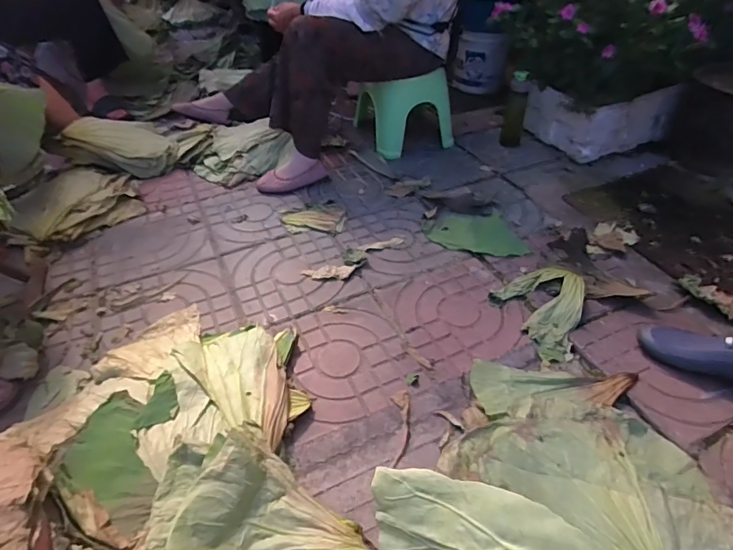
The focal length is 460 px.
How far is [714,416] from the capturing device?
2.747 ft

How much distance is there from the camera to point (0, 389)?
89.1cm

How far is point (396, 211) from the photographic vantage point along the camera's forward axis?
1349mm

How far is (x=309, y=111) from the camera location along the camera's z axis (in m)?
1.335

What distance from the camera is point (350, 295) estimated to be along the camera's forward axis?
3.632ft

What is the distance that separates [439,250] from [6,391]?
3.258ft

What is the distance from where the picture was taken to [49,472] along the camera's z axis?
2.096 ft

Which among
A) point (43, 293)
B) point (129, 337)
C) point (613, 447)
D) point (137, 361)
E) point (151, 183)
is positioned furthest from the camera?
point (151, 183)

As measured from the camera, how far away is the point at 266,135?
156.6cm

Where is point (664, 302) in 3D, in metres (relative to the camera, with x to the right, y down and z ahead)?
(0.698, 0.064, 1.080)

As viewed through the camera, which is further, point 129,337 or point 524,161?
point 524,161

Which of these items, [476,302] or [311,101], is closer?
[476,302]

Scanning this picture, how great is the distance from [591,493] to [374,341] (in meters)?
0.480

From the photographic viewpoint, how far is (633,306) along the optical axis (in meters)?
1.056

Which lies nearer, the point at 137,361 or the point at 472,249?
the point at 137,361

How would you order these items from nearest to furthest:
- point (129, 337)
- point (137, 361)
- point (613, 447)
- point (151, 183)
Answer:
point (613, 447) → point (137, 361) → point (129, 337) → point (151, 183)

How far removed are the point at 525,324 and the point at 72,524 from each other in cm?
88.5

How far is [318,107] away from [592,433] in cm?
107.0

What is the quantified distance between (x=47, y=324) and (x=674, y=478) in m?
1.281

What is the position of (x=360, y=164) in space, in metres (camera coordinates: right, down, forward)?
(-0.019, -0.380, 1.583)

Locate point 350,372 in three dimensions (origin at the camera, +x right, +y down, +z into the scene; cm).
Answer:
(-3.3, 20.1, 94.9)

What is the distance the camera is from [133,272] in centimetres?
119.1

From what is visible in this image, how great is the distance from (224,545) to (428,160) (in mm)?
1283
